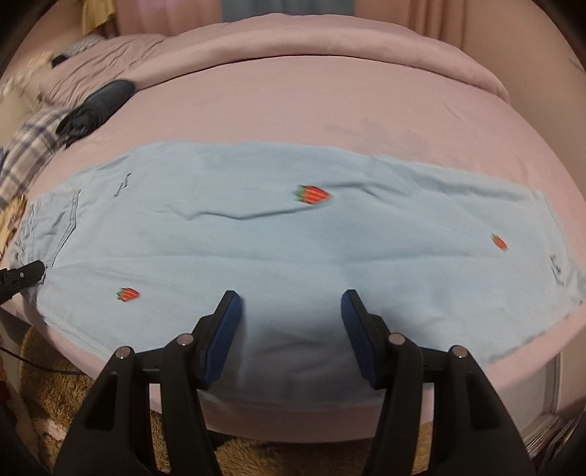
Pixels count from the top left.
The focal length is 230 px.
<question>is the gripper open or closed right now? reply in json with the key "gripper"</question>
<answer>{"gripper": "open"}</answer>
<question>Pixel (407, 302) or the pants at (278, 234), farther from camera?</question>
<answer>pants at (278, 234)</answer>
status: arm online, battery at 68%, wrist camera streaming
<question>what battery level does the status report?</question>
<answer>68%</answer>
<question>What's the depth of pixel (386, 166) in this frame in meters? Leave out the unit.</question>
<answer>0.166</answer>
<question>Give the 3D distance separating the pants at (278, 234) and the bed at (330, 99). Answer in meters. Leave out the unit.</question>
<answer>0.232</answer>
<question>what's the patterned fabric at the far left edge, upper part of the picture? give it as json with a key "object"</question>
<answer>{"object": "plaid cloth"}</answer>
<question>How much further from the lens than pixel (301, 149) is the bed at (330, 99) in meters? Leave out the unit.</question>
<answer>0.084</answer>
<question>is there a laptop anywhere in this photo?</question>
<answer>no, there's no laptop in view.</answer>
